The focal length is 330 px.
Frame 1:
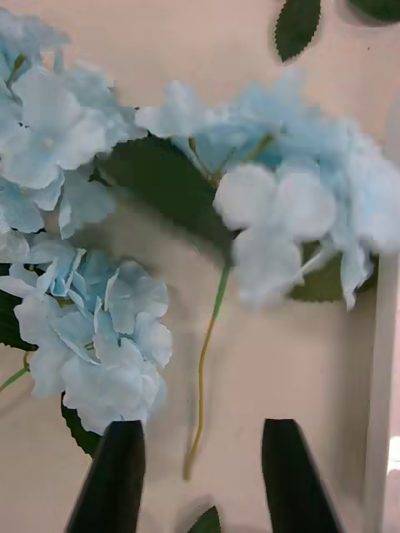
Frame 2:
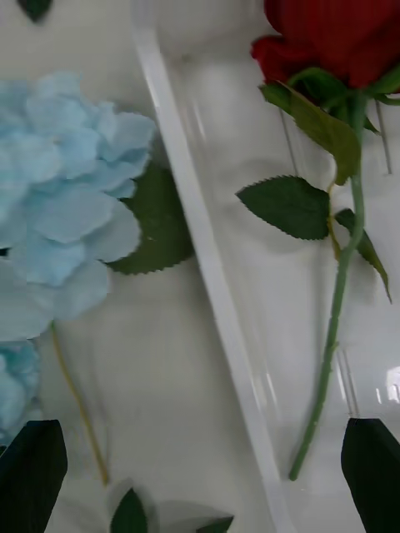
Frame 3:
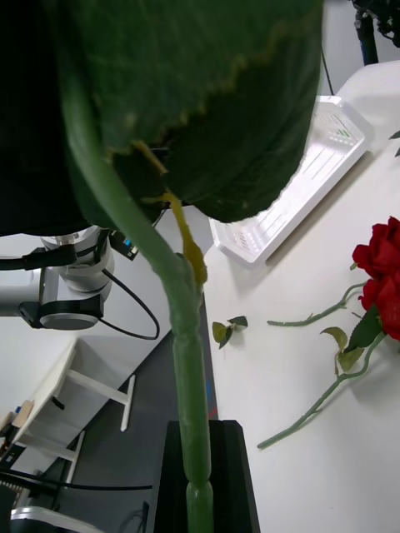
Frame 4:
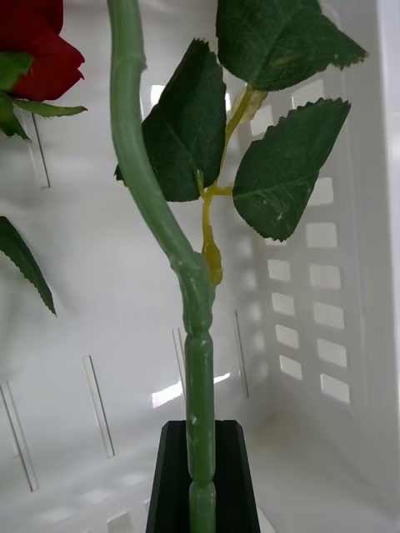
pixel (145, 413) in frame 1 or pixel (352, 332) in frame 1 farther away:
pixel (352, 332) in frame 1
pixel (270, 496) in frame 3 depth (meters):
0.412
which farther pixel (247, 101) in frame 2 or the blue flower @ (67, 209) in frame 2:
pixel (247, 101) in frame 2
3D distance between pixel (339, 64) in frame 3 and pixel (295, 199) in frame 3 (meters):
1.843
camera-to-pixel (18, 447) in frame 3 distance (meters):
3.095
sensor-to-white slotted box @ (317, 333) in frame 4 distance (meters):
0.211
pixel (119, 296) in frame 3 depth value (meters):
2.796
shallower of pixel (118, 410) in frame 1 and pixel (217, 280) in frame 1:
pixel (118, 410) in frame 1
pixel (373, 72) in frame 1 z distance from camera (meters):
0.233
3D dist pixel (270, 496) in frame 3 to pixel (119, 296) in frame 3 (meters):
2.498
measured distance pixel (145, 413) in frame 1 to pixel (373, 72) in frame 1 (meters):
0.286
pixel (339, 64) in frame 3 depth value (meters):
2.048
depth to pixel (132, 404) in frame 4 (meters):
0.216
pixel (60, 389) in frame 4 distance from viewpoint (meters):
0.197
